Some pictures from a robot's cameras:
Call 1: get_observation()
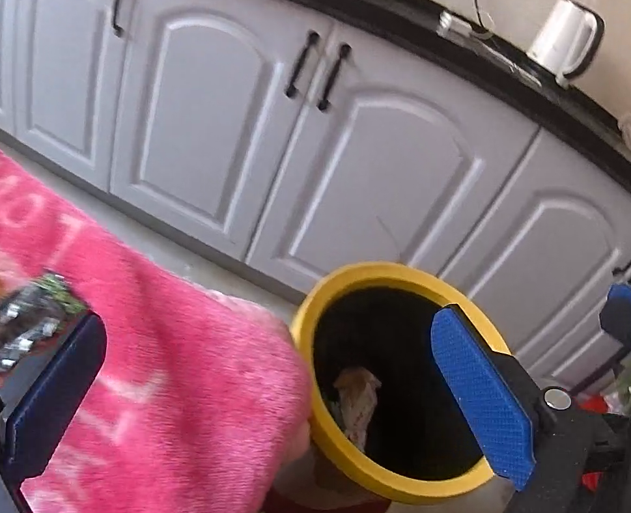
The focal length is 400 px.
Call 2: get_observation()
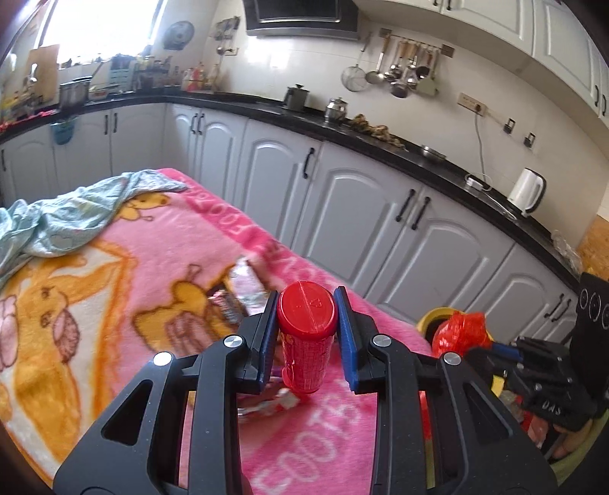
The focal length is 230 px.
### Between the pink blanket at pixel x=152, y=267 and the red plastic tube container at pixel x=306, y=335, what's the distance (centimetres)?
About 31.2 cm

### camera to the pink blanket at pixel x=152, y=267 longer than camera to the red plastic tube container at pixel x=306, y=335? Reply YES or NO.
YES

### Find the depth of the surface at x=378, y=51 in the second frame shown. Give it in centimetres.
About 95.9 cm

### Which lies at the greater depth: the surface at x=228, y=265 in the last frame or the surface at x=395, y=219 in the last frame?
The surface at x=395, y=219 in the last frame

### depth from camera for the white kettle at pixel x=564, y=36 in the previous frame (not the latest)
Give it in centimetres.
About 76.1 cm

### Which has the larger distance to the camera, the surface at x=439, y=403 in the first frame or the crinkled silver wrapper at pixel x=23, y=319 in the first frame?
The surface at x=439, y=403 in the first frame

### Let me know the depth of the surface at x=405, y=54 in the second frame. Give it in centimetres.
About 89.1 cm

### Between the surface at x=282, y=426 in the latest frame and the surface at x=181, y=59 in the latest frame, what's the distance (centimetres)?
About 241.5 cm

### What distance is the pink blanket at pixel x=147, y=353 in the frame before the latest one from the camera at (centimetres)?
About 22.1 cm

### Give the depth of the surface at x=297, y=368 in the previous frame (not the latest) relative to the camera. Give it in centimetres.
About 27.2 cm

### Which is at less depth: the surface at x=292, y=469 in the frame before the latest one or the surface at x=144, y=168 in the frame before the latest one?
The surface at x=292, y=469 in the frame before the latest one

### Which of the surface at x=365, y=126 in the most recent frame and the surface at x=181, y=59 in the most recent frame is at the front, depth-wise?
The surface at x=365, y=126 in the most recent frame

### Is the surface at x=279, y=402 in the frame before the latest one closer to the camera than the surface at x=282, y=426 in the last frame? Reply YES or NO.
NO

